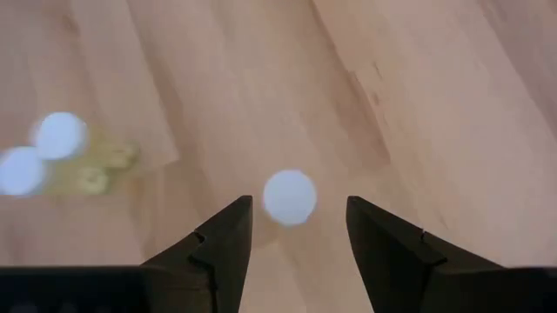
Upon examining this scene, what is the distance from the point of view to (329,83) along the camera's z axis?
0.214 m

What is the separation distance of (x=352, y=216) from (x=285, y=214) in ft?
0.148

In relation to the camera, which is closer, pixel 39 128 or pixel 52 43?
pixel 39 128

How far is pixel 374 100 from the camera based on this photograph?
0.209 metres

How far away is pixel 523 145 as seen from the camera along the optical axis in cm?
19.7

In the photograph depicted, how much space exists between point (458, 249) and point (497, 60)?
0.693ft

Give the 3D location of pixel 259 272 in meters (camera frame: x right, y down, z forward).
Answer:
(-0.011, 0.079, 0.193)

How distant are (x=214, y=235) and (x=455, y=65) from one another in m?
0.224

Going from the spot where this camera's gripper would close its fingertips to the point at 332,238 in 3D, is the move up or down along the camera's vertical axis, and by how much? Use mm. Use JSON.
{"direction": "down", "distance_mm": 37}

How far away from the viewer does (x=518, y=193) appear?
192 mm

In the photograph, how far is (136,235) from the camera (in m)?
0.201

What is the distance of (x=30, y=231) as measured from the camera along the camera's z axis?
20.4 cm

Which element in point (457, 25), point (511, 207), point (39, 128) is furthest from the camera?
point (457, 25)

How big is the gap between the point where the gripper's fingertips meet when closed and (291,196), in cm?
2.9

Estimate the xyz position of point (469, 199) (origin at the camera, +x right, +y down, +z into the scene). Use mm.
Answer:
(134, 29, 193)

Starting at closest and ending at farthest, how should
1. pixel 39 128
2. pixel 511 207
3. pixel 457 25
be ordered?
1. pixel 39 128
2. pixel 511 207
3. pixel 457 25

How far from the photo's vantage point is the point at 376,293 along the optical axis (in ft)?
0.271

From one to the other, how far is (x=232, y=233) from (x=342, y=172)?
0.141 m

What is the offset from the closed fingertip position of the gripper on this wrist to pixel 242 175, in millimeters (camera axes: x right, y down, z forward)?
(-35, -6, 96)

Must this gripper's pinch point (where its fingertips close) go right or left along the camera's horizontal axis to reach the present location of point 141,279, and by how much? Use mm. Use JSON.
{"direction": "left", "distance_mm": 27}

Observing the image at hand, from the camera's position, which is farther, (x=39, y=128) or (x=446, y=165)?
(x=446, y=165)

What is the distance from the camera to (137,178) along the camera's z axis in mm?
209

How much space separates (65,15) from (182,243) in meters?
0.274

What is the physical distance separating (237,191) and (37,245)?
150mm

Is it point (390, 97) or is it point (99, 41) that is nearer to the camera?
point (390, 97)

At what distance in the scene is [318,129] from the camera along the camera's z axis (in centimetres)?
20.8

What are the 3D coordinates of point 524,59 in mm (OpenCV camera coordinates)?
(185, -73, 208)
